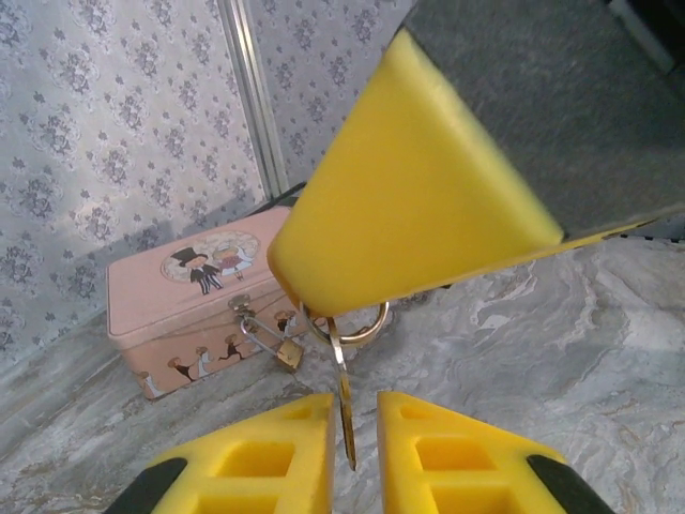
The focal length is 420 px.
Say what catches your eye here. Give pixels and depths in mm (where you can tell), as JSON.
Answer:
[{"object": "grey marble table", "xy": [557, 353], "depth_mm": 406}, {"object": "pink picture tin", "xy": [161, 316], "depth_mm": 404}, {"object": "thin dull-metal key", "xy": [341, 381]}, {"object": "tiny brass-gold metal padlock", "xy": [286, 354], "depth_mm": 432}]

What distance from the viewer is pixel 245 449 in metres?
0.070

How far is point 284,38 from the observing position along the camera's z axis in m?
0.747

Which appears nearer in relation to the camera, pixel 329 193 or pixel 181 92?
pixel 329 193

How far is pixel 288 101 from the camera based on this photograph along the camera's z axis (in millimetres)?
813

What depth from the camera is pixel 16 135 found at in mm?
507

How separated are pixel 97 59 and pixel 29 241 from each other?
0.871ft

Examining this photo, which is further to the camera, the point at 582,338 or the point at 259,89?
the point at 259,89

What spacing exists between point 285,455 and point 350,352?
1.259ft

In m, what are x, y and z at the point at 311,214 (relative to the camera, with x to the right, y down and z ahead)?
(-0.005, -0.006, 0.064)

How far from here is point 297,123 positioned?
2.724 ft

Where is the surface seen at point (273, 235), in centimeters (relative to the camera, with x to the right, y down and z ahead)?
(-9.2, -2.8, 52.2)

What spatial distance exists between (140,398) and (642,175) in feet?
1.572

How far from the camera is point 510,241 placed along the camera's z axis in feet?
0.174

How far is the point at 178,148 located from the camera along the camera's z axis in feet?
2.331

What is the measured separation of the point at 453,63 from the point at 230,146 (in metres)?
0.821

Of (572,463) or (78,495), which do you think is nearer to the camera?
(572,463)

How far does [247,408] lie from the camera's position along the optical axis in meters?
0.401
